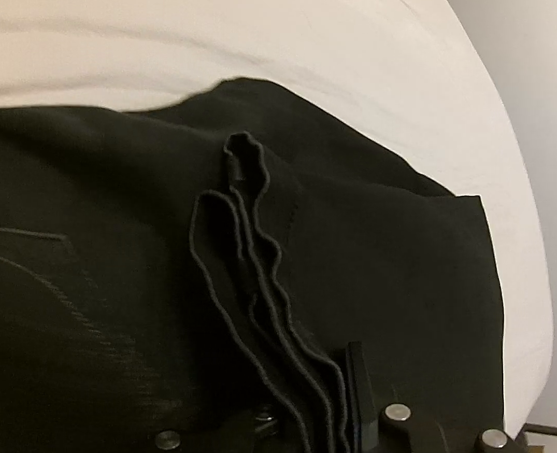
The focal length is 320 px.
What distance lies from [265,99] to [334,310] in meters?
0.10

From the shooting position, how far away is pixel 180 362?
93 mm

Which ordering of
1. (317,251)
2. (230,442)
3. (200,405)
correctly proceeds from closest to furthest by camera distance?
(230,442) → (200,405) → (317,251)

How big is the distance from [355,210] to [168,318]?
0.310ft

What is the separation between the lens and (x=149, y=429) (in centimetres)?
8.0

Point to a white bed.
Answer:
[173,2]

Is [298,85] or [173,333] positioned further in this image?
[298,85]

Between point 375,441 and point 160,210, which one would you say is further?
point 160,210

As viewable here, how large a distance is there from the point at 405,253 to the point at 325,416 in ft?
0.33

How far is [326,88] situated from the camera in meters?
0.18

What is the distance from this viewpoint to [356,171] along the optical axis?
0.17 m

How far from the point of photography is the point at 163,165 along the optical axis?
10.2 cm

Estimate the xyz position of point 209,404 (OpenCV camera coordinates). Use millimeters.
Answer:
(-24, 56, 91)

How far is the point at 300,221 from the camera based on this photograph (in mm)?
130

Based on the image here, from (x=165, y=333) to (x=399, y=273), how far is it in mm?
113

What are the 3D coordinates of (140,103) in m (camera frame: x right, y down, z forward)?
(-0.059, -0.052, 0.119)

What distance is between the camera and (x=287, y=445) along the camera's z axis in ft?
0.23

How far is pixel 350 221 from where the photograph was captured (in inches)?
5.65
